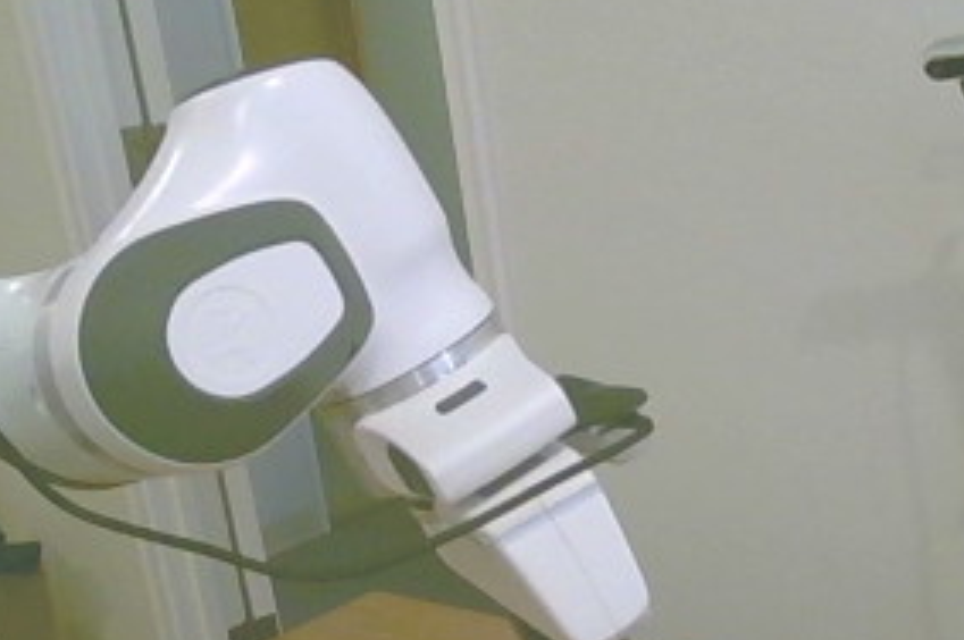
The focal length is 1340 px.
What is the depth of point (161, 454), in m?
0.481
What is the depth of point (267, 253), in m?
0.485
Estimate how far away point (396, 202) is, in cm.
53.5
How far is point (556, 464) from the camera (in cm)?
52.2
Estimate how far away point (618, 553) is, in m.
0.523
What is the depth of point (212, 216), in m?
0.489
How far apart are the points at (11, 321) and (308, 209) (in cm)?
13.9
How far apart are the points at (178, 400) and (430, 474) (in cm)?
9.7
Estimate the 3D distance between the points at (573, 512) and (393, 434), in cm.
8.2
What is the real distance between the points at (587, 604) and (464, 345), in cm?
11.8
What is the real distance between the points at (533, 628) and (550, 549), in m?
0.154
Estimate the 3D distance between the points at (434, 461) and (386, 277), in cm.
7.9
